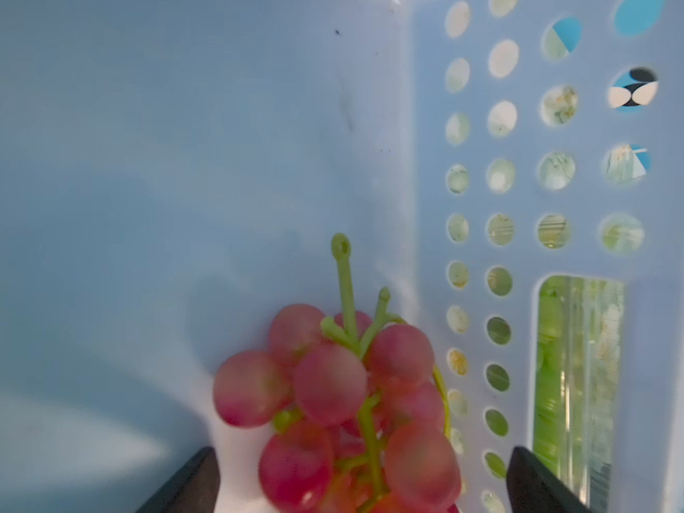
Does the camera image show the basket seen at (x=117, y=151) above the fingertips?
Yes

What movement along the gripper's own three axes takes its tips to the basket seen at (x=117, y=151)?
Left: 5.4 cm / up: 7.5 cm / forward: 1.8 cm

